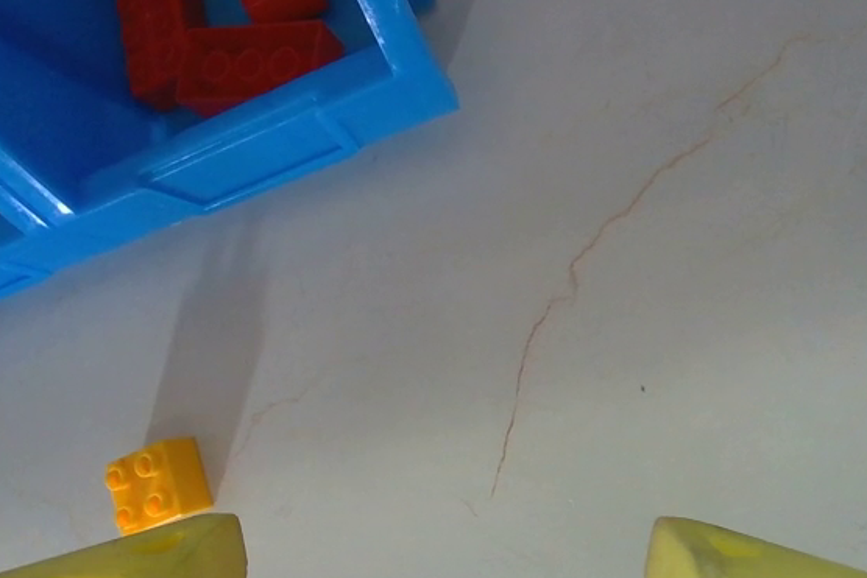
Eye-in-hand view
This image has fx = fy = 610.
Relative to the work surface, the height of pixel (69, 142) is 5.4 cm.
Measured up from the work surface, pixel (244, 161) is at 4.3 cm.
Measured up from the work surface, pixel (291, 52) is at 2.5 cm.
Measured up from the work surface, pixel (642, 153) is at 0.0 cm.
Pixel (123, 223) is 4.3 cm above the work surface.
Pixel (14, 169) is 7.6 cm above the work surface.
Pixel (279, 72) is 2.3 cm above the work surface.
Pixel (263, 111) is 5.6 cm above the work surface.
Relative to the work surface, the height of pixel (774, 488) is 0.0 cm.
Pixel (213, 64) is 2.3 cm above the work surface.
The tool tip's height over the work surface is 12.7 cm.
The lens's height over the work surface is 22.0 cm.
